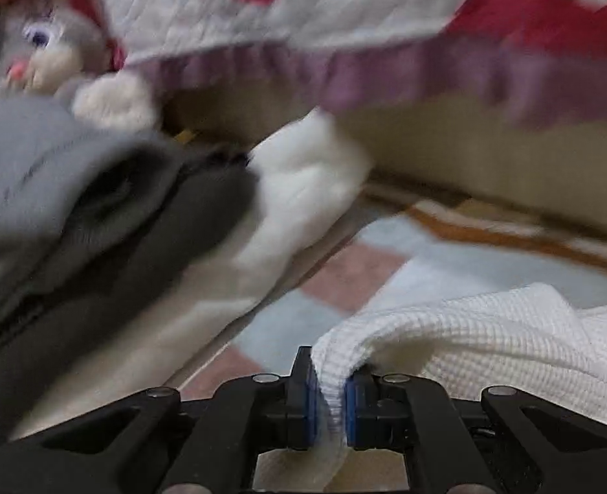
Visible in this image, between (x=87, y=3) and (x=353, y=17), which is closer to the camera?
(x=353, y=17)

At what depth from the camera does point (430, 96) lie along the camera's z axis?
31.7 cm

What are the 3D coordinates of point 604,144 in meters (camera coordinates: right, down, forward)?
(0.192, -0.065, 0.253)

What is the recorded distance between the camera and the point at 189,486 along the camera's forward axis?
59mm

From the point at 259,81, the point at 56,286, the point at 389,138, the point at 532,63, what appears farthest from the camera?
the point at 259,81

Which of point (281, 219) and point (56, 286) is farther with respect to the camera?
point (281, 219)

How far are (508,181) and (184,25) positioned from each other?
398 mm

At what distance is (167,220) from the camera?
12.06 inches

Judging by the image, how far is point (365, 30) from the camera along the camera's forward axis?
0.303 m

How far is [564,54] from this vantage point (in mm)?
217

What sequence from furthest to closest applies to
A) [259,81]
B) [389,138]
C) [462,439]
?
[259,81] > [389,138] > [462,439]

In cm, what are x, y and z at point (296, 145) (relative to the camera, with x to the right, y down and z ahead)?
(-0.6, -7.9, 36.2)

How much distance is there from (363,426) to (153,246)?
23.7 cm

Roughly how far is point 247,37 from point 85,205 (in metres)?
0.272

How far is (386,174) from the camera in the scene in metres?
0.437

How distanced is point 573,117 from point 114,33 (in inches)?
21.73

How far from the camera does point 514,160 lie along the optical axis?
324 millimetres

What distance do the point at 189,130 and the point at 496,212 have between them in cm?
45.7

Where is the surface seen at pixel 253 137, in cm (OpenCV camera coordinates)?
(-6.1, -13.3, 56.7)

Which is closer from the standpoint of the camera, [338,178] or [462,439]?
[462,439]

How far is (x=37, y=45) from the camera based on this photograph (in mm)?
543

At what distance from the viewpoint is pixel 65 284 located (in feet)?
0.934

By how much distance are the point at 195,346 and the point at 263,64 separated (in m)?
0.295
